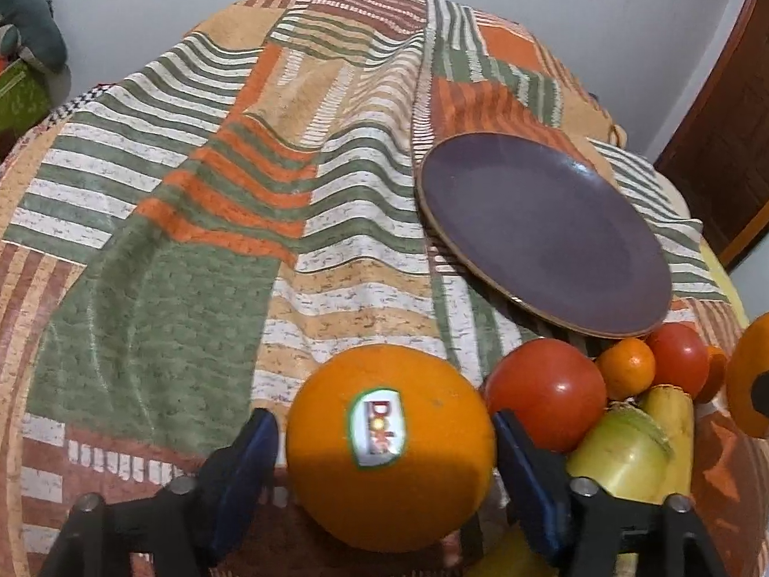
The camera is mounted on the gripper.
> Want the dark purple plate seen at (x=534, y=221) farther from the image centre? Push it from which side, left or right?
left
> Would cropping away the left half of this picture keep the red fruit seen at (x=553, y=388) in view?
yes
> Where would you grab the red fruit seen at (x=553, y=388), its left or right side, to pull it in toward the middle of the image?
left
